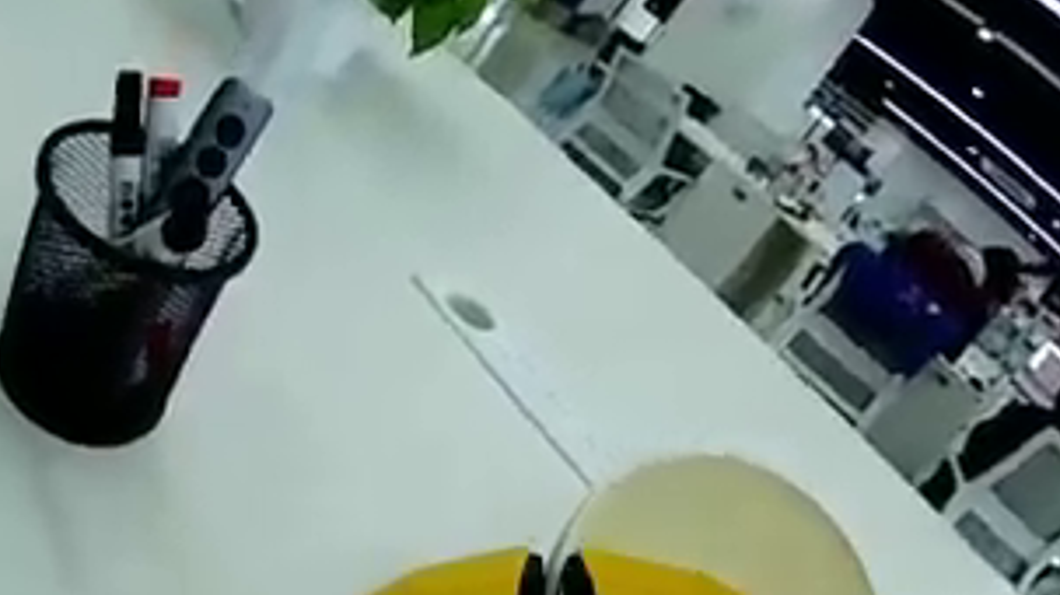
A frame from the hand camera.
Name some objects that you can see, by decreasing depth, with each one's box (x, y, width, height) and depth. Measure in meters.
- white office chair: [556, 56, 133, 144]; 3.382 m
- white office chair: [770, 273, 129, 151]; 2.370 m
- marker pen: [143, 74, 42, 140]; 0.255 m
- marker pen: [108, 70, 39, 172]; 0.249 m

